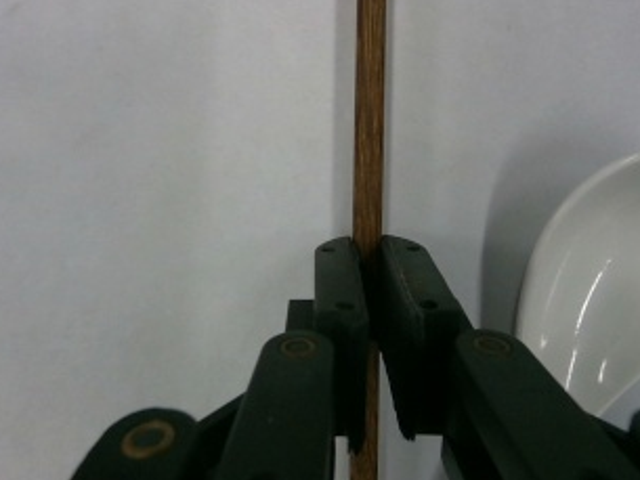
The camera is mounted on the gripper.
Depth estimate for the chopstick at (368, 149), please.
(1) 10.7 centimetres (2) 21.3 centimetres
(1) 10.7 centimetres
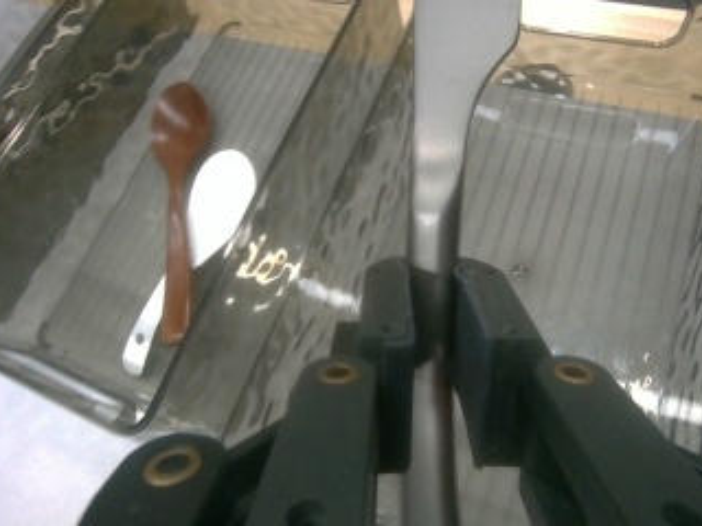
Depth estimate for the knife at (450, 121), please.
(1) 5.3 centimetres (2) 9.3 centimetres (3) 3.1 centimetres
(2) 9.3 centimetres
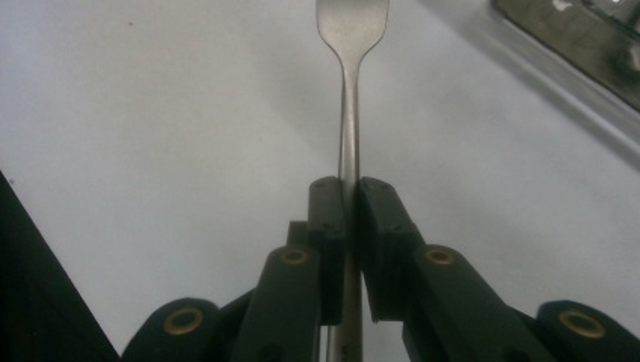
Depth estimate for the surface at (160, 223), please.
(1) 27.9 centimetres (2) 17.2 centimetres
(2) 17.2 centimetres
